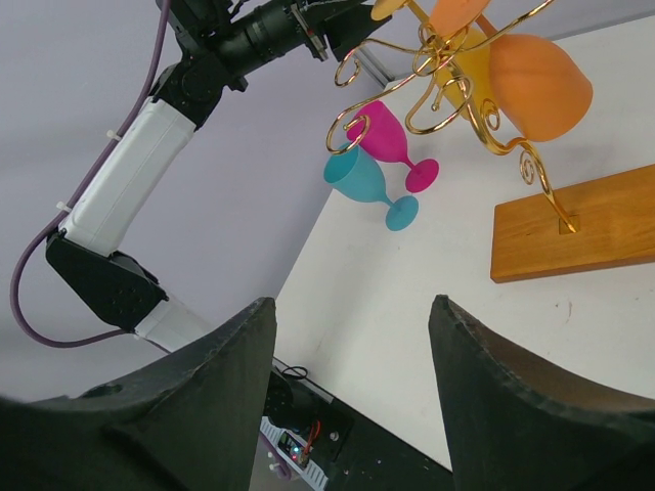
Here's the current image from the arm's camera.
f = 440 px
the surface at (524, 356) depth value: 9.0 cm
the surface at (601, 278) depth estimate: 49.5 cm
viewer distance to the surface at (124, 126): 49.9 cm
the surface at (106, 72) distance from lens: 78.5 cm
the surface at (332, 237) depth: 94.0 cm
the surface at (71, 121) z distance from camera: 76.8 cm
